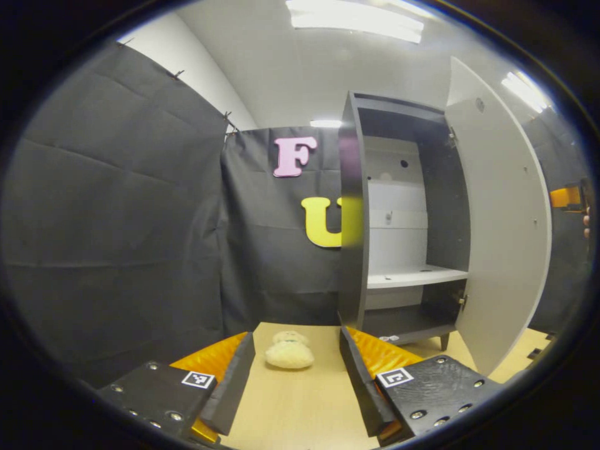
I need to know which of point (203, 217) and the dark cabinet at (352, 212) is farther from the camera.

Point (203, 217).

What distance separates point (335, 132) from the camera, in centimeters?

127.5 cm.

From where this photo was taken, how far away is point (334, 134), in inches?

50.2 in.

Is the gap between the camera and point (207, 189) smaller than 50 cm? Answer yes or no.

No.

